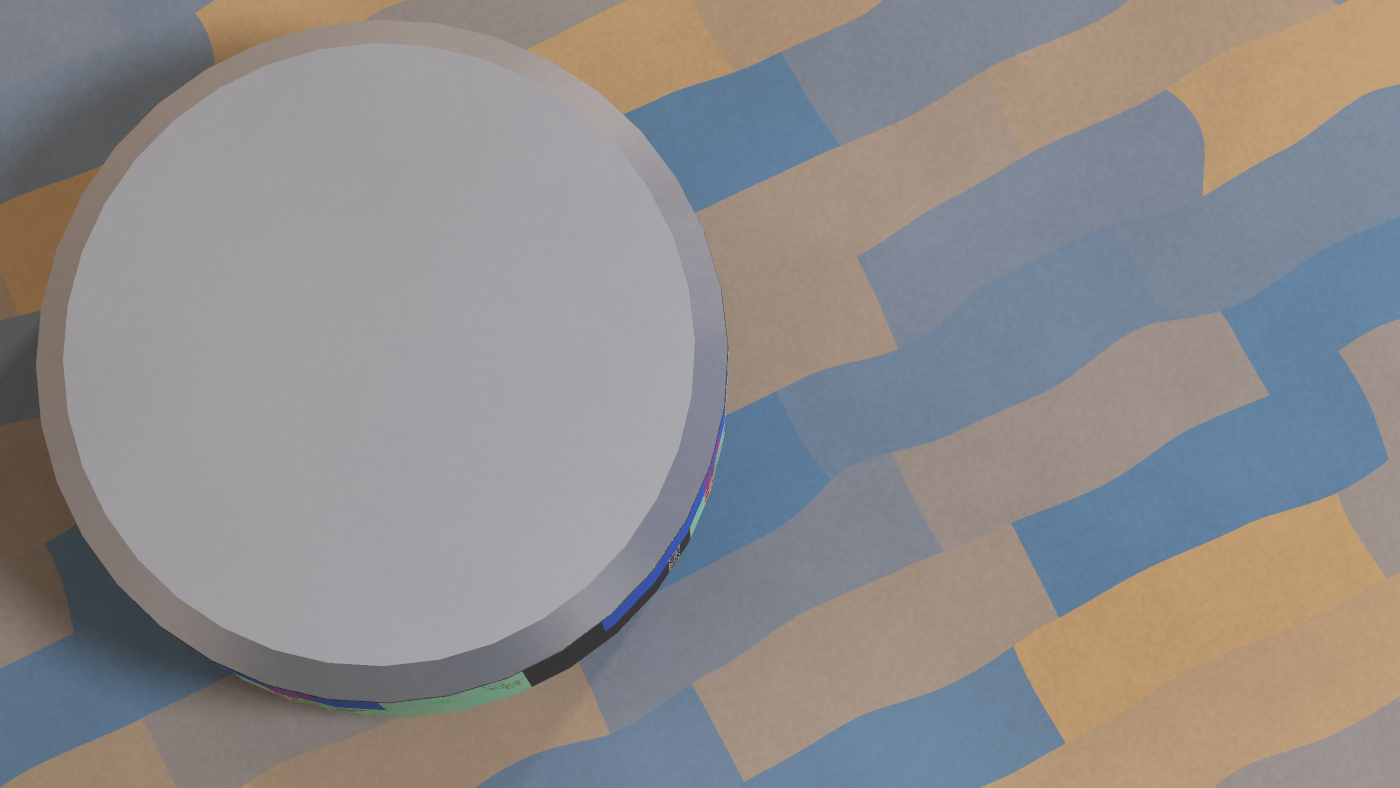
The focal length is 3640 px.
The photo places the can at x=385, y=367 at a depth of 44.3 centimetres.
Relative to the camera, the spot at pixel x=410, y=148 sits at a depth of 44.7 centimetres.
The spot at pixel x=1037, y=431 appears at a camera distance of 47.7 centimetres.
